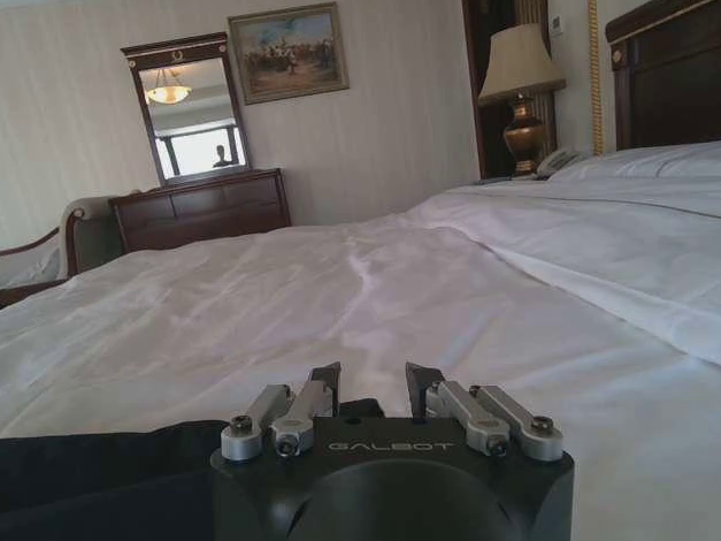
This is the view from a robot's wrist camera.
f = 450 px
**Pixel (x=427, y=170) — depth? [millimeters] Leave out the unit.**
3595

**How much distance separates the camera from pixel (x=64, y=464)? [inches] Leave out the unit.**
12

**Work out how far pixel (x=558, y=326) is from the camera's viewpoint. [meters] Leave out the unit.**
0.44

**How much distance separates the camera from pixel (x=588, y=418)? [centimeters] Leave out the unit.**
31

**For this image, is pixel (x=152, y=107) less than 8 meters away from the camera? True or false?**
True

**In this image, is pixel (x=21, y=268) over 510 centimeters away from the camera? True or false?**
False

